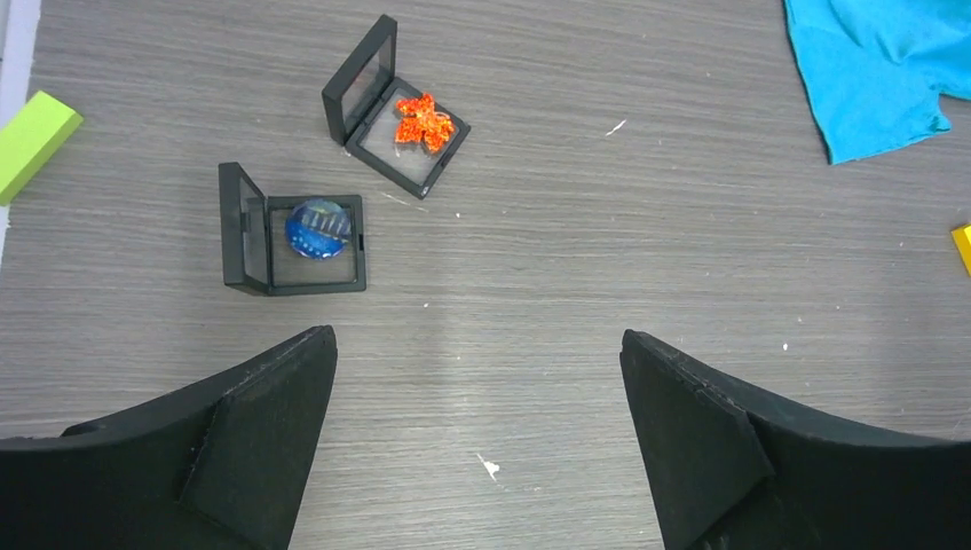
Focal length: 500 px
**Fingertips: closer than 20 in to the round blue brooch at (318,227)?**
Yes

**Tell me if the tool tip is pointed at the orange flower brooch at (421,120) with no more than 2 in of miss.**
No

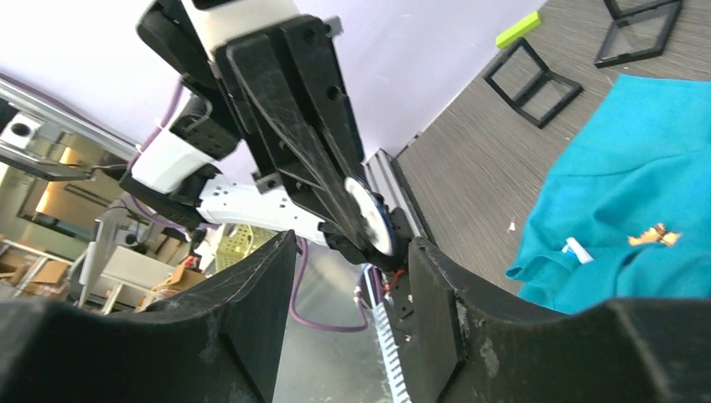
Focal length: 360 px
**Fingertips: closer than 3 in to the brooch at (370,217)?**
Yes

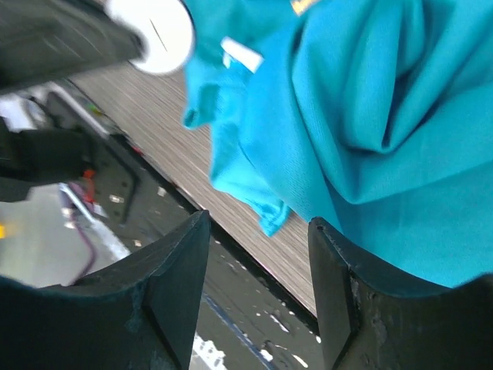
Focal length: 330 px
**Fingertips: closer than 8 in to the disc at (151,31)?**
Yes

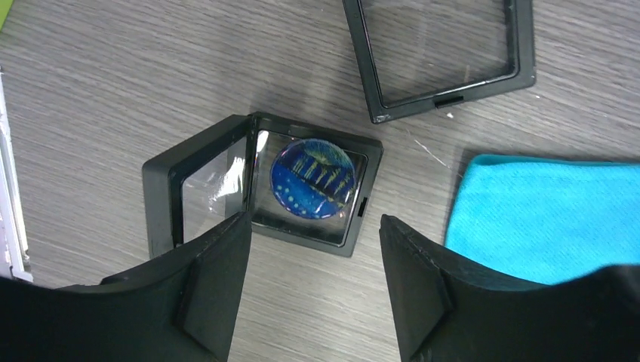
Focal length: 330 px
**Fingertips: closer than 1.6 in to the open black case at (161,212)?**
No

